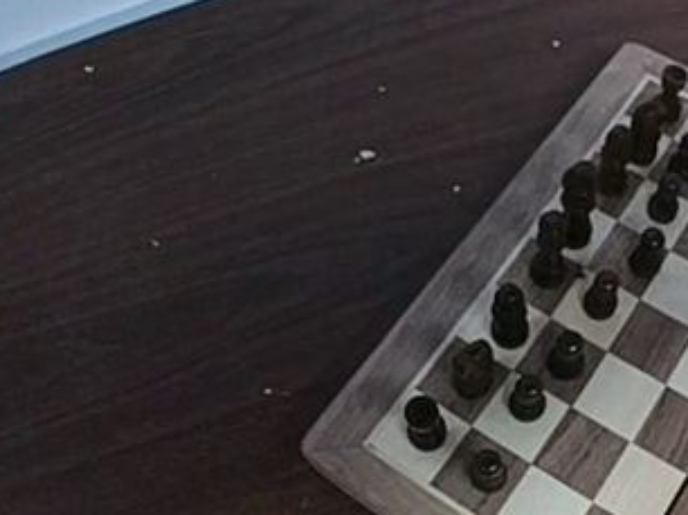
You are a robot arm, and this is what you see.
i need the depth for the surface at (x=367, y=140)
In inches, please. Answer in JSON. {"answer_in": 16.6}
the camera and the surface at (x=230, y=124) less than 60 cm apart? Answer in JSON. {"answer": true}
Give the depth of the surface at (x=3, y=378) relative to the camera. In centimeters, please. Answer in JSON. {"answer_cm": 38.7}
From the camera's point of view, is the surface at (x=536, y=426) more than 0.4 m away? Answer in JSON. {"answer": false}
